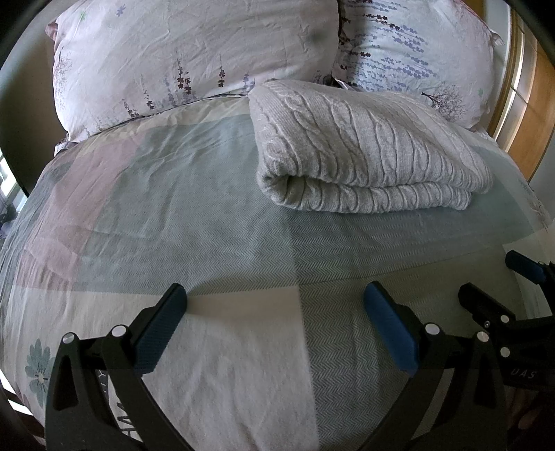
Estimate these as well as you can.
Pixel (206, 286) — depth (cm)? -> Looks like 11.2 centimeters.
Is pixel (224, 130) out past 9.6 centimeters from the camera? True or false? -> true
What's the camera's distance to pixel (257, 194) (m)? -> It's about 0.154 meters away.
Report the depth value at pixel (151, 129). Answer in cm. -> Depth: 22.4 centimeters.
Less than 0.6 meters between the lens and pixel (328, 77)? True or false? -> true
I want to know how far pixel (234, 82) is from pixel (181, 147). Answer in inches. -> Roughly 5.6 inches.
